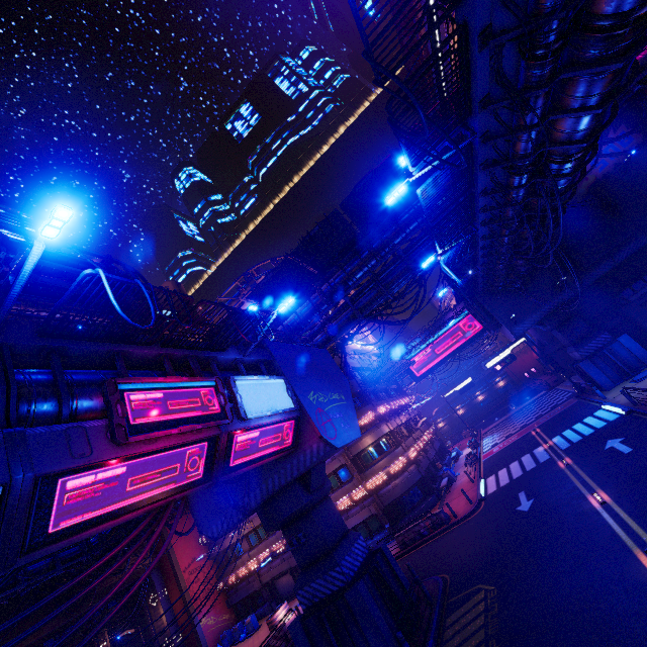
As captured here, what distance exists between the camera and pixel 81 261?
56.6 ft

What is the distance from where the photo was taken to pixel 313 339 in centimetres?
2595

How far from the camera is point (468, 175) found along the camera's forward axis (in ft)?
42.2

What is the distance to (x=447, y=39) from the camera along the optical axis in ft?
23.5

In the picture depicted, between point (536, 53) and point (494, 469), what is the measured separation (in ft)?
93.1

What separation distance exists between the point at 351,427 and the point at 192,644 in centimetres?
3008

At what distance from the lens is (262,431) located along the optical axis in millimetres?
12039

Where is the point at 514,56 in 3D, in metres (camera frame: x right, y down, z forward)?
(4.92, -6.91, 8.36)

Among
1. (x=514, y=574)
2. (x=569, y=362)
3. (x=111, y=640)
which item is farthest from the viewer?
(x=569, y=362)

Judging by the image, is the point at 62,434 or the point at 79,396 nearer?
the point at 62,434

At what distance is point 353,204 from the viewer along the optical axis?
2081 centimetres

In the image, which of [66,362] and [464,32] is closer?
[464,32]

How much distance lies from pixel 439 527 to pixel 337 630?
11.7 m

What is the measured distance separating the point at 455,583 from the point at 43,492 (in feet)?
55.1

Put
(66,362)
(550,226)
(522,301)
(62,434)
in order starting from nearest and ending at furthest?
(62,434) → (66,362) → (550,226) → (522,301)

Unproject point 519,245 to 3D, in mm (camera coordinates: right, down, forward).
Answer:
(12009, -4810, 19859)

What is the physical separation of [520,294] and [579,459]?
15.1 metres

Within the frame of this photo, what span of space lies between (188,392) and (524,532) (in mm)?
16347

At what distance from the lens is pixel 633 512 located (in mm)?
11547

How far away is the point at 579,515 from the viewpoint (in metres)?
13.5

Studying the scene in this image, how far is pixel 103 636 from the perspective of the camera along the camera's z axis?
33438 millimetres

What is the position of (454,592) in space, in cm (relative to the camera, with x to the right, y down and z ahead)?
(576, 1185, 1423)

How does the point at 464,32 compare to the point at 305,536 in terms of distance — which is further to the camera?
the point at 305,536
